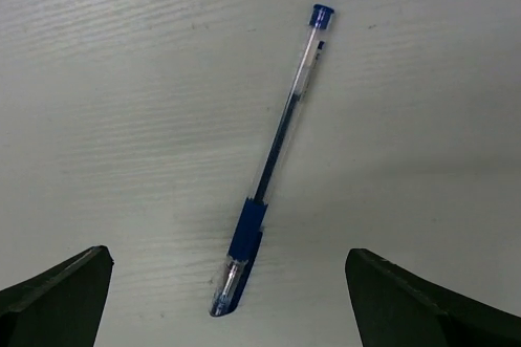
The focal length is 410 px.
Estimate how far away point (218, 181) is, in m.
0.19
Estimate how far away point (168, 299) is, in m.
0.22
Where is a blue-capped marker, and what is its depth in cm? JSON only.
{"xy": [231, 280], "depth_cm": 20.0}
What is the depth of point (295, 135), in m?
0.18
